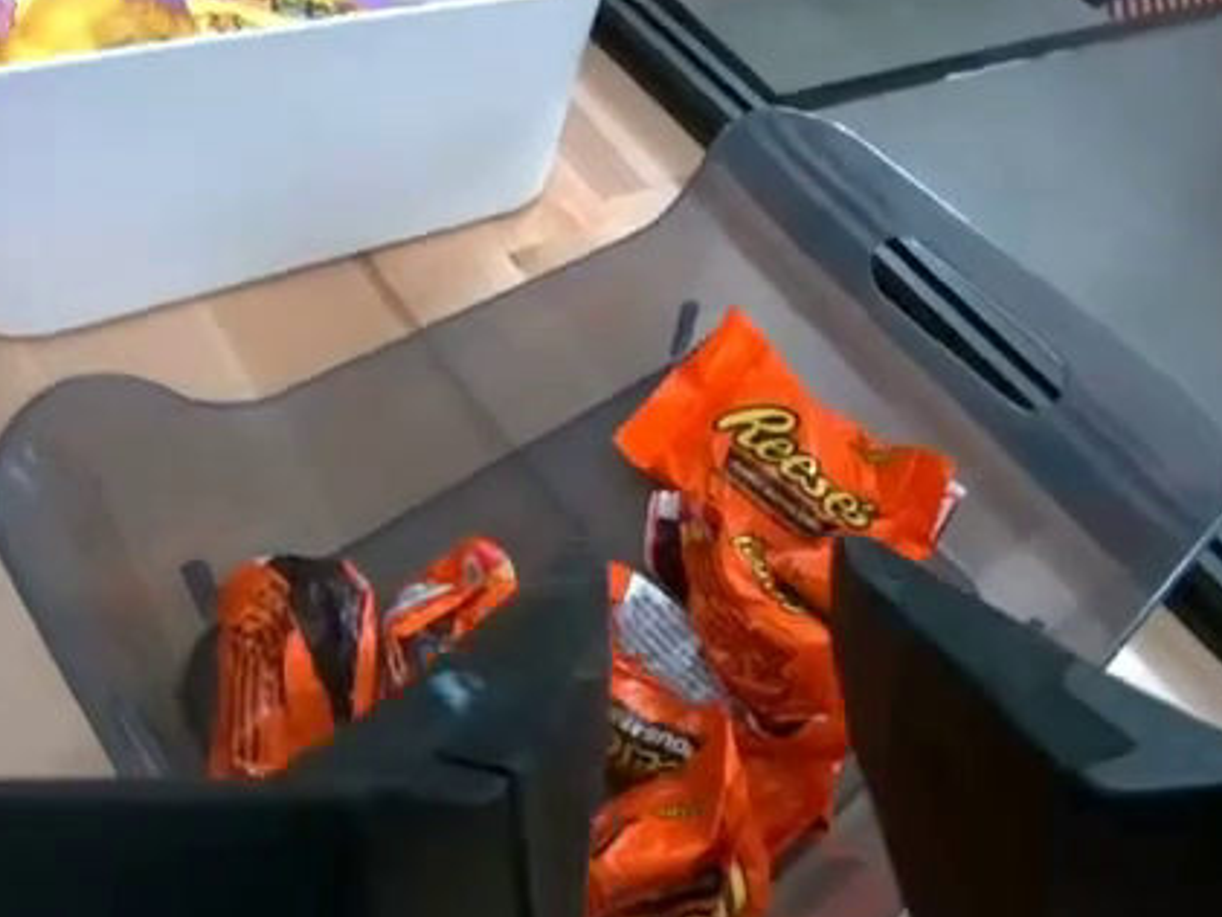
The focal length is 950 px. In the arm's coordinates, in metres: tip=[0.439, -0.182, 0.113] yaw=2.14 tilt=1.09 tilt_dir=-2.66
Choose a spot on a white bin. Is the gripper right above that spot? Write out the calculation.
White bin: pixel (100, 184)
Spot straight below the gripper: (643, 804)
Gap right in the picture ≈ -0.131 m
Gap up in the picture ≈ 0.126 m
Picture right, in the arm's axes = (cos(yaw), sin(yaw)) = (cos(2.14), sin(2.14)) = (-0.539, 0.842)
Picture up, in the arm's axes = (-sin(yaw), cos(yaw)) = (-0.842, -0.539)
Move = gap right · picture right + gap up · picture up = -0.131 · (-0.539, 0.842) + 0.126 · (-0.842, -0.539) = (-0.035, -0.178) m
Goal = tip + move = (0.439, -0.182) + (-0.035, -0.178) = (0.404, -0.360) m
Distance to move = √((-0.035)² + (-0.178)²) = 0.181 m
Lined up (within 0.02 m)? 0.181 ≥ 0.02, so no
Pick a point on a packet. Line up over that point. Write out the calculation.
Packet: pixel (300, 680)
Spot straight below the gripper: (643, 804)
Gap right in the picture ≈ -0.065 m
Gap up in the picture ≈ 0.025 m
Picture right, in the arm's axes = (cos(yaw), sin(yaw)) = (cos(2.14), sin(2.14)) = (-0.539, 0.842)
Picture up, in the arm's axes = (-sin(yaw), cos(yaw)) = (-0.842, -0.539)
Move = gap right · picture right + gap up · picture up = -0.065 · (-0.539, 0.842) + 0.025 · (-0.842, -0.539) = (0.014, -0.068) m
Goal = tip + move = (0.439, -0.182) + (0.014, -0.068) = (0.453, -0.250) m
Distance to move = √(0.014² + (-0.068)²) = 0.069 m
Lined up before the move (within 0.02 m)? 0.069 ≥ 0.02, so no
